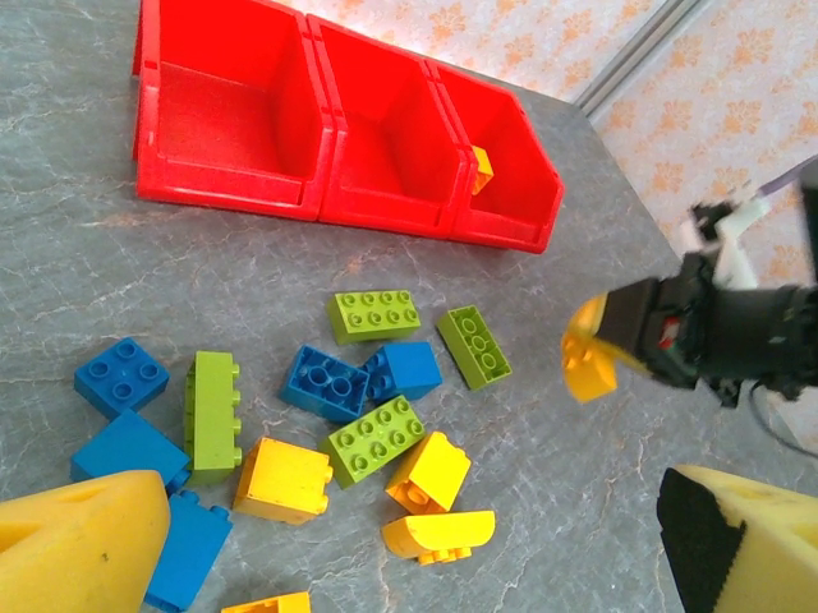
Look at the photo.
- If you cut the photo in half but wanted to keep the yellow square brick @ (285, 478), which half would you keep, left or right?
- left
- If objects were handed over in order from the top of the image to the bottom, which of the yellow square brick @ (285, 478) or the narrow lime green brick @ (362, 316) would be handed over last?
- the yellow square brick
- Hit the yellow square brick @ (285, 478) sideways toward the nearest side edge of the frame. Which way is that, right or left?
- left
